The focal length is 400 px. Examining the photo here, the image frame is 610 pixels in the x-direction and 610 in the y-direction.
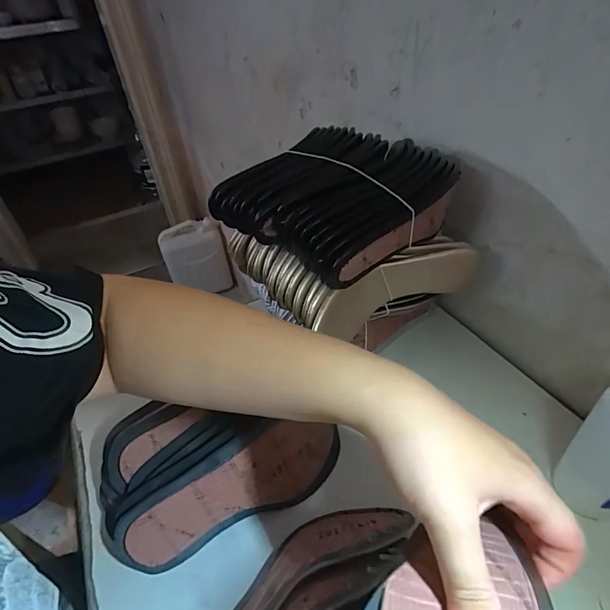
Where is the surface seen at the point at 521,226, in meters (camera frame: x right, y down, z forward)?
(0.237, -0.085, 0.435)

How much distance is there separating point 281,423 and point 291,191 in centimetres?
22.8

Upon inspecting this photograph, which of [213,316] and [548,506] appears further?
[213,316]

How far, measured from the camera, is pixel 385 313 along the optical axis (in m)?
0.472

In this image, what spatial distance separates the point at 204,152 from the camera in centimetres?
139.7

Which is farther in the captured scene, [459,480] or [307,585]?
[307,585]

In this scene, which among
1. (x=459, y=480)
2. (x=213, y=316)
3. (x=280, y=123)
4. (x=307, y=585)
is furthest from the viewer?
(x=280, y=123)

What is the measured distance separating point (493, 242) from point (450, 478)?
1.187ft

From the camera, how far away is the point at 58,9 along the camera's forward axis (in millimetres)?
1955

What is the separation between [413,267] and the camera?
43.1 centimetres

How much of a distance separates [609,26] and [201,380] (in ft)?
1.209

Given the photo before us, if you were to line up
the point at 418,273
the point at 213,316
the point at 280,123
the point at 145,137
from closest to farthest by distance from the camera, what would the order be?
the point at 213,316 → the point at 418,273 → the point at 280,123 → the point at 145,137

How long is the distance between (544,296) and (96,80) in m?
2.498

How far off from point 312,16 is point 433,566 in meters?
0.677

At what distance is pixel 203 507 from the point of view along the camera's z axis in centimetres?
37.6

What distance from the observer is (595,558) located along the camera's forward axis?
1.136 ft

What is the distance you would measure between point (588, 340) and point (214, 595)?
1.436 ft

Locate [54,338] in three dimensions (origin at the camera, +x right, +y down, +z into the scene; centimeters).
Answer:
(-15.7, 2.1, 24.9)

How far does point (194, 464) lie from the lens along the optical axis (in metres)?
0.383

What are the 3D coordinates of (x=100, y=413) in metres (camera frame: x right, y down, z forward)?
(-0.261, 0.139, 0.505)

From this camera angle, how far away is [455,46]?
0.419 meters

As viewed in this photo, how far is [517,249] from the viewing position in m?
0.448

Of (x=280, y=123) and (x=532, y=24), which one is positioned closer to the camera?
(x=532, y=24)
